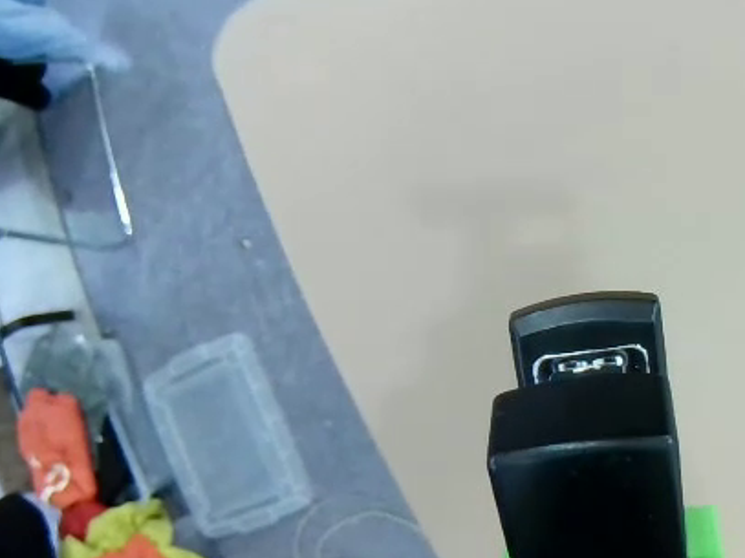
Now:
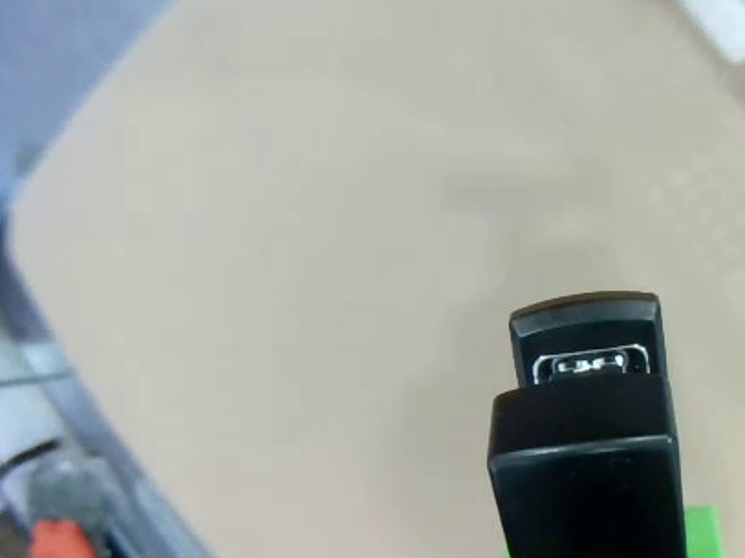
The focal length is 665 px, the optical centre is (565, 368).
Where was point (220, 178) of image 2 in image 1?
[516, 52]
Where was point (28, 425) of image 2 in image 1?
[46, 289]
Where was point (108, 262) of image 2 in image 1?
[349, 97]
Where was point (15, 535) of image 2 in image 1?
[4, 396]
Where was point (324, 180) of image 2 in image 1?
[630, 90]
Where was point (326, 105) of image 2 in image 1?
[648, 23]
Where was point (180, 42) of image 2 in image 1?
out of view
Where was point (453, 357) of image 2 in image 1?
[710, 294]
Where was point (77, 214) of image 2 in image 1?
[322, 39]
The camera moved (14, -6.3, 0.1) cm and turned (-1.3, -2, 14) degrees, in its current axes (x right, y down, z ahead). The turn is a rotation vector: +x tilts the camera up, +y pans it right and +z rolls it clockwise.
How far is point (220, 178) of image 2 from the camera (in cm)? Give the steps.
Same point in image 1: (516, 52)
Lens distortion: too large to triangulate
Depth: about 33.6 cm
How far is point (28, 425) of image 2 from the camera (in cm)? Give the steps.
Same point in image 1: (46, 289)
Lens distortion: too large to triangulate
Depth: about 128.8 cm
